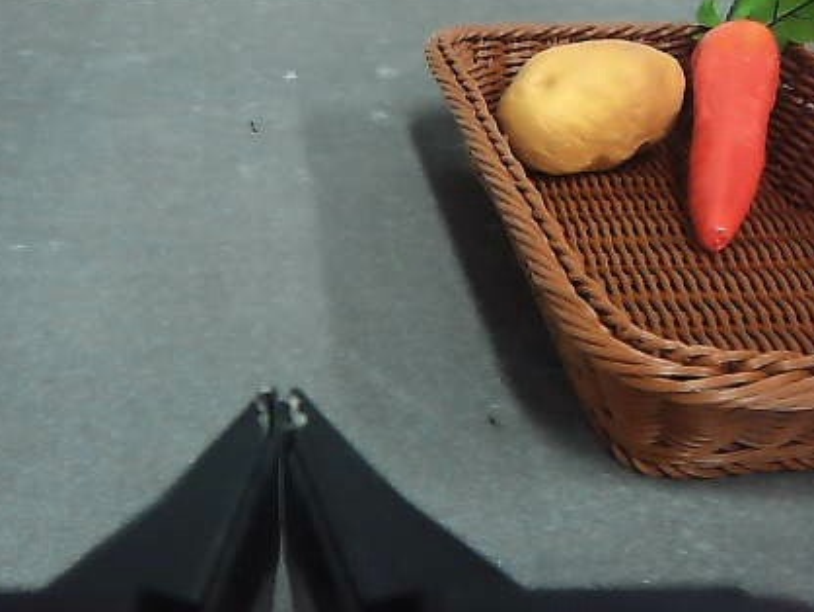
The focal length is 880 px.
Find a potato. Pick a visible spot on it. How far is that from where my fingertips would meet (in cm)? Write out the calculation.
Where the fingertips would meet: at (281, 419), depth: about 13.3 cm
Potato: at (585, 104), depth: about 40.5 cm
Ahead = object depth - fingertip depth = 40.5 - 13.3 = 27.2 cm
Right of the fingertips: about 13.9 cm
Down from the fingertips: about -9.0 cm
Straight-line distance = sqrt(ahead^2 + right^2 + down^2) = sqrt(27.2^2 + 13.9^2 + (-9.0)^2) = 31.8 cm
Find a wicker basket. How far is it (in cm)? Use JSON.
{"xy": [740, 361], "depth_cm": 23.2}
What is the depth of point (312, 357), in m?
0.335
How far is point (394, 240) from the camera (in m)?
0.408
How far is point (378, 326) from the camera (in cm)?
35.3
